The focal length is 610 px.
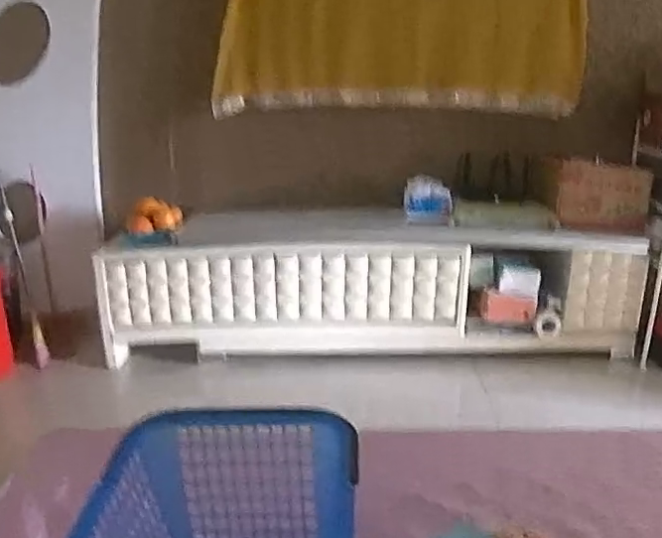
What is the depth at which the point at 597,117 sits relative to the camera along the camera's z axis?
6.212 feet

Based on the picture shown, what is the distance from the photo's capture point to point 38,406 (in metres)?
1.657

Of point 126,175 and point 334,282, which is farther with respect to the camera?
point 126,175

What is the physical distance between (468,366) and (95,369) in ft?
3.896

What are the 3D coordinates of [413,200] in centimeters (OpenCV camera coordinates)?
(23.6, -20.6, 178.9)

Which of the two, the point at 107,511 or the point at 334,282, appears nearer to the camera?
the point at 107,511

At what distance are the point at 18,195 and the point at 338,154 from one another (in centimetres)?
115.3

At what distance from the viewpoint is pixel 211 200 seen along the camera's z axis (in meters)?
2.061

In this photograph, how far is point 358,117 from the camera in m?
1.949

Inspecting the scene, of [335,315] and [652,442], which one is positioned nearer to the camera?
[652,442]

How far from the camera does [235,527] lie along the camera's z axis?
47.0 centimetres

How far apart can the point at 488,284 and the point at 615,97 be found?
811 millimetres

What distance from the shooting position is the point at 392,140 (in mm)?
1966

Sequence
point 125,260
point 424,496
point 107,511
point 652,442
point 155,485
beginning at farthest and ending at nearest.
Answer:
point 125,260 > point 652,442 > point 424,496 > point 155,485 > point 107,511

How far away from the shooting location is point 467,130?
1.936 meters

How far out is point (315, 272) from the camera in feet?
5.778

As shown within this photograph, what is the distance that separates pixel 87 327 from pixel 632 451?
6.340ft

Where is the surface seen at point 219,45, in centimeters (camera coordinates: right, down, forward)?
(-36.6, -70.4, 179.6)

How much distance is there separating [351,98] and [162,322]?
0.884m

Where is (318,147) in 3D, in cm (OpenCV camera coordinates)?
(-5.2, -40.1, 198.7)

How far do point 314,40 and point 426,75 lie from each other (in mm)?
365

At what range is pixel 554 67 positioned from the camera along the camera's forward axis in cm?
180.3

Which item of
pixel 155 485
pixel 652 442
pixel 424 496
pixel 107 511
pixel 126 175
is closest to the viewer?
pixel 107 511
